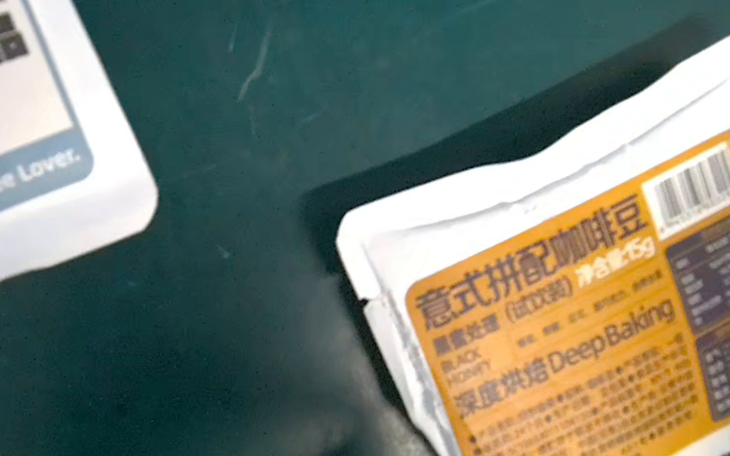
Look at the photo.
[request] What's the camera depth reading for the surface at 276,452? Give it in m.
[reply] 0.119
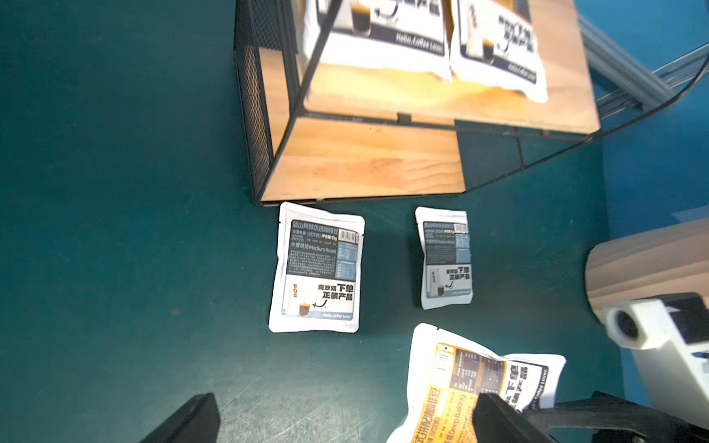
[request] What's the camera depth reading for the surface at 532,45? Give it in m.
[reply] 0.208
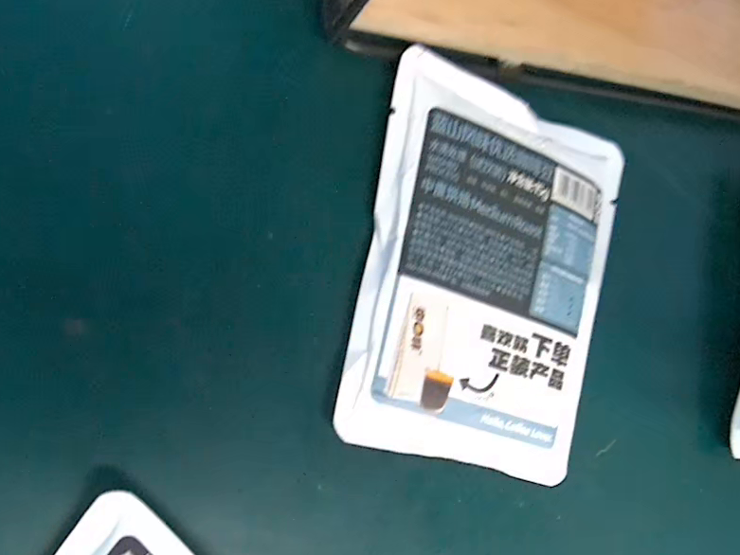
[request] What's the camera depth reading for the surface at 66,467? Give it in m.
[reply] 0.167
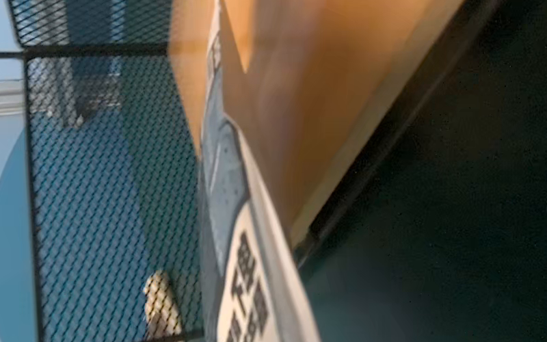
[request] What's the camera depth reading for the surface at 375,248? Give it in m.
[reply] 0.124
